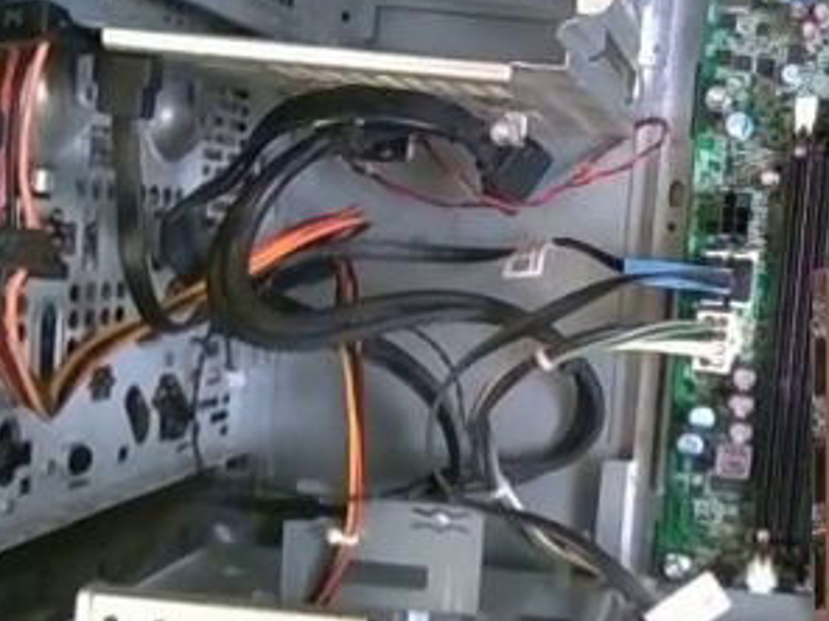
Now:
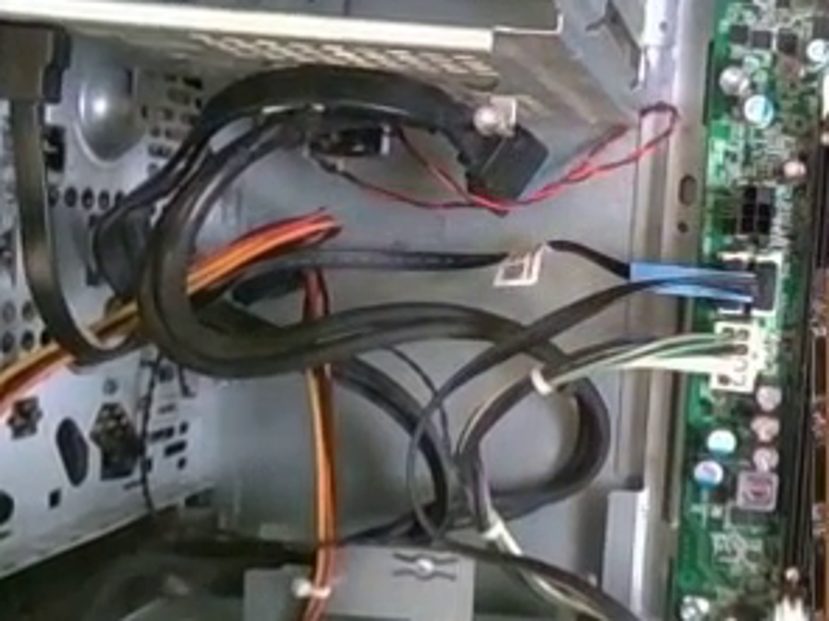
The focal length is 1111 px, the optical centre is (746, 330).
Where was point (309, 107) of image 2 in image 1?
[352, 121]
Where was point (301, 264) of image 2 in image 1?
[333, 255]
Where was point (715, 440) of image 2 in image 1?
[697, 416]
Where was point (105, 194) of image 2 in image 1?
[167, 191]
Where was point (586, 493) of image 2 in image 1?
[582, 462]
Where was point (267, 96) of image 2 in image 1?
[317, 112]
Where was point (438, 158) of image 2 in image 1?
[458, 164]
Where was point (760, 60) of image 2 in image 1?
[741, 81]
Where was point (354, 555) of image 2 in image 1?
[379, 509]
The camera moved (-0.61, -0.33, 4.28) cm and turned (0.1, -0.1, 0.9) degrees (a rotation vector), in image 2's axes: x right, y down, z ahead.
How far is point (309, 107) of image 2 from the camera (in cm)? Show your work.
Same point in image 1: (352, 121)
Lens distortion: small
Corrected for the turn = (352, 121) rotated by (-0.1, 0.1, -0.9) degrees = (351, 129)
Parallax in x = 351 - 309 = 42 px
Pixels from centre = 351 - 746 = -395 px
Depth = (focal length × move right - pixels from centre × move ahead) / parallax = (1111 × (-0.61) - (-395) × 4.28) / 42 = (-677.71 - (-1690.6)) / 42 = 1012.89 / 42 = 24.1 cm
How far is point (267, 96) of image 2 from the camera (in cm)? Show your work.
Same point in image 1: (317, 112)
Lens distortion: small
Corrected for the turn = (317, 112) rotated by (-0.1, 0.1, -0.9) degrees = (316, 121)
Parallax in x = 316 - 267 = 49 px
Pixels from centre = 316 - 746 = -430 px
Depth = (focal length × move right - pixels from centre × move ahead) / parallax = (1111 × (-0.61) - (-430) × 4.28) / 49 = (-677.71 - (-1840.4)) / 49 = 1162.69 / 49 = 23.7 cm
